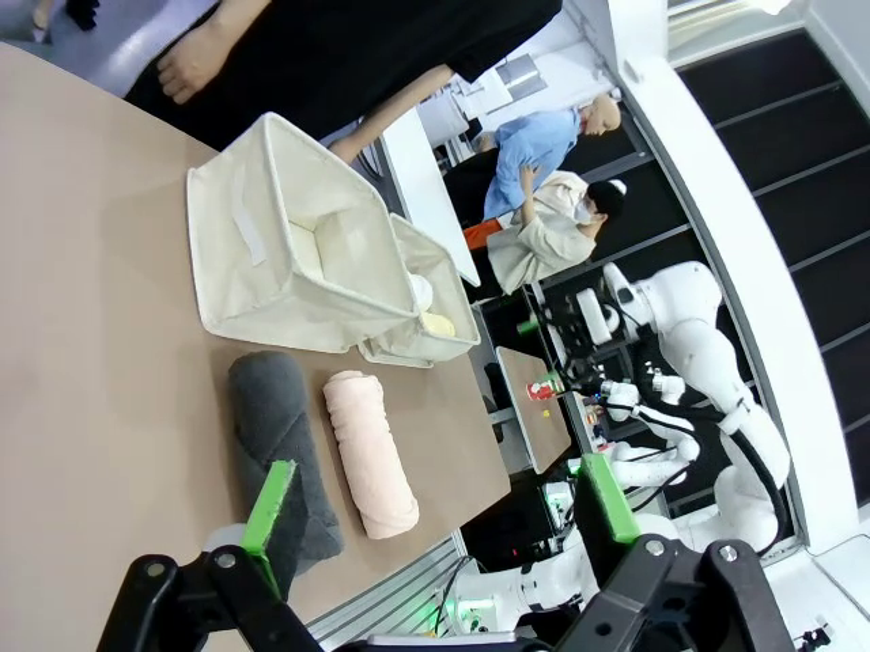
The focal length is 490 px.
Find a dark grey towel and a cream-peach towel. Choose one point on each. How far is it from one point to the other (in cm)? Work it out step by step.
Dark grey towel: at (277, 423), depth ≈ 43.6 cm
Cream-peach towel: at (371, 448), depth ≈ 58.7 cm
Gap in the image plane ≈ 9.0 cm
Depth gap = 58.7 - 43.6 = 15.1 cm
Total distance = √(gap in the image plane² + depth gap²) = √(9.0² + 15.1²) = 17.6 cm
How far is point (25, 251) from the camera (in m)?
0.298
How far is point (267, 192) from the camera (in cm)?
46.4
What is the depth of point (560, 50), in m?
3.605
